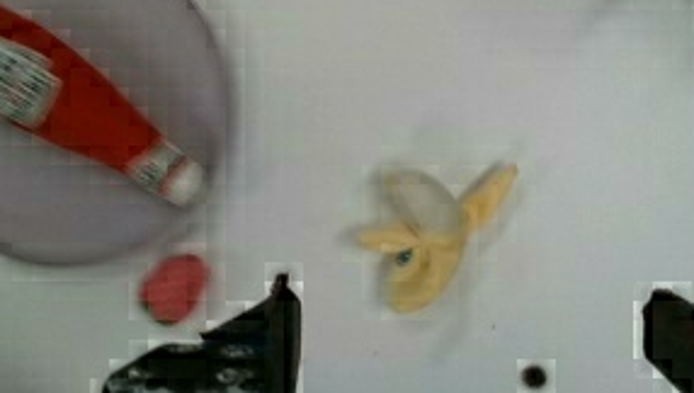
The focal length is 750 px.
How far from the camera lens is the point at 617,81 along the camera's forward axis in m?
0.565

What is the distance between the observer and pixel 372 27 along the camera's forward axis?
0.551 metres

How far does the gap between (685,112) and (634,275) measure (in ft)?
0.422

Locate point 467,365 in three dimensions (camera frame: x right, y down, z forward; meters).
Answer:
(0.087, 0.122, 0.549)

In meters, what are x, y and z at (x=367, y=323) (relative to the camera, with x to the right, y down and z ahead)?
(0.015, 0.092, 0.546)

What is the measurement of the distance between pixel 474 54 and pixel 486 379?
0.238 m

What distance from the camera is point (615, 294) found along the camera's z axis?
0.556m

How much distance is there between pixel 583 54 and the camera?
56.4 cm

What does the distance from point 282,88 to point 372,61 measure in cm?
6.9

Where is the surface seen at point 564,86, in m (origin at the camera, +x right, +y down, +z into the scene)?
(0.162, -0.082, 0.562)

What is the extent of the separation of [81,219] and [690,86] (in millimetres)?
459

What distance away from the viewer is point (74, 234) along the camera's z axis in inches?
20.76

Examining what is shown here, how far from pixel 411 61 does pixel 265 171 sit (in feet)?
0.442

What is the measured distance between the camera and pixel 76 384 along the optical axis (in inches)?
21.17

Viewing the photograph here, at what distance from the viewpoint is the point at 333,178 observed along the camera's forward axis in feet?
1.786

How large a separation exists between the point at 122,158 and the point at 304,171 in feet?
0.424

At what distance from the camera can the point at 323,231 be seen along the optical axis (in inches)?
21.39

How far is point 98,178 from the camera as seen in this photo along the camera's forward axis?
52.3cm
